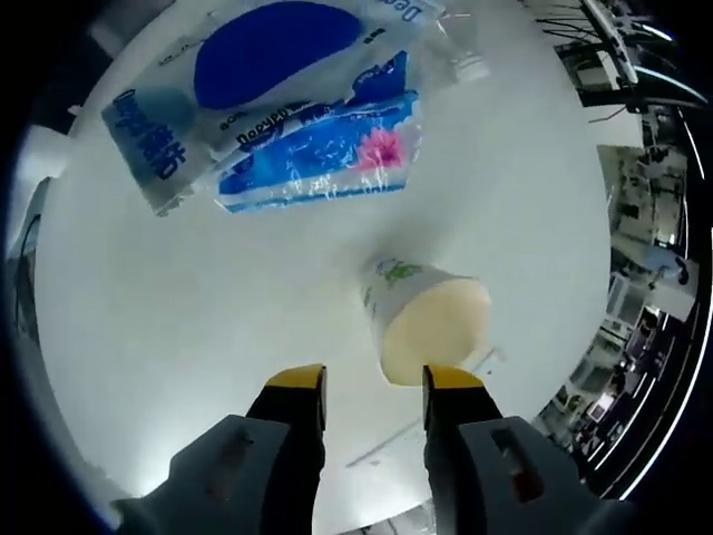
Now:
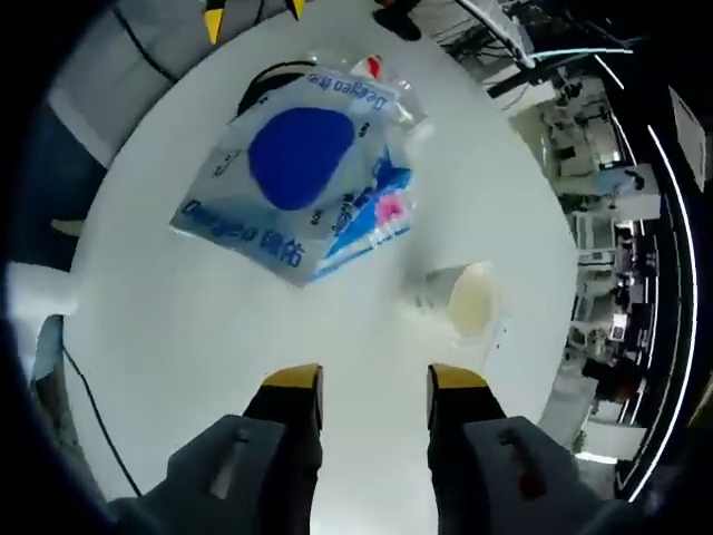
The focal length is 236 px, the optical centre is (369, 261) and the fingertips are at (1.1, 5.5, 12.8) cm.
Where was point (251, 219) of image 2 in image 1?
[164, 115]
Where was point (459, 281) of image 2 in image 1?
[432, 292]
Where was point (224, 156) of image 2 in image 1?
[182, 45]
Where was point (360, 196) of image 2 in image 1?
[313, 107]
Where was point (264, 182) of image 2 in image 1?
[201, 73]
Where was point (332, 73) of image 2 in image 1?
out of view
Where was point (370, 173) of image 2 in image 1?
[351, 82]
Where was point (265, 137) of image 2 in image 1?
[236, 26]
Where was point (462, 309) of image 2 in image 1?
[428, 328]
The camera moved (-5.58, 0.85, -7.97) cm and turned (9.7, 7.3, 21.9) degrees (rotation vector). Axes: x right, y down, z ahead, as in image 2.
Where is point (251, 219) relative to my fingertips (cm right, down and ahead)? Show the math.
In image 1: (164, 115)
Lens distortion: too large to triangulate
Depth ≈ 13.6 cm
Right of the camera ≈ -7.5 cm
Down from the camera ≈ -2.7 cm
Offset = (right, down, depth) - fingertips = (-7.5, -2.7, 13.6) - (1.1, 5.5, 12.8) = (-8.6, -8.2, 0.8) cm
Between the fingers? no
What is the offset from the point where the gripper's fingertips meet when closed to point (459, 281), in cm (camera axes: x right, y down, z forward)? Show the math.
In image 1: (432, 292)
Lens distortion: too large to triangulate
Depth ≈ 19.1 cm
Right of the camera ≈ 7.7 cm
Down from the camera ≈ 1.7 cm
Offset = (right, down, depth) - fingertips = (7.7, 1.7, 19.1) - (1.1, 5.5, 12.8) = (6.6, -3.8, 6.3) cm
Between the fingers? no
